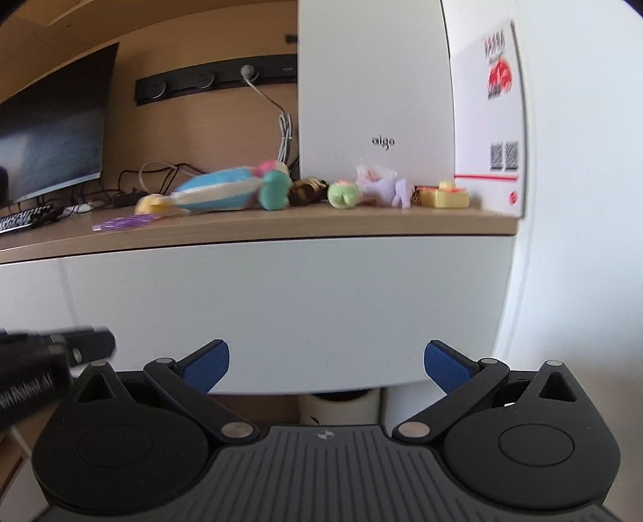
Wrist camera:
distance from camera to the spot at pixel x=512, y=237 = 26 centimetres
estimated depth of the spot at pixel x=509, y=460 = 4 centimetres
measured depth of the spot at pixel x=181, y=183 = 70 centimetres
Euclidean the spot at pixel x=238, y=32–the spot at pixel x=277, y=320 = 79 centimetres
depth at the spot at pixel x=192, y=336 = 27 centimetres
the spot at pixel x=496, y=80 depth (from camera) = 23 centimetres
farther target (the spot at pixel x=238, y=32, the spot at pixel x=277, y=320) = The spot at pixel x=238, y=32
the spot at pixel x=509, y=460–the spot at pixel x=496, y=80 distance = 34 centimetres
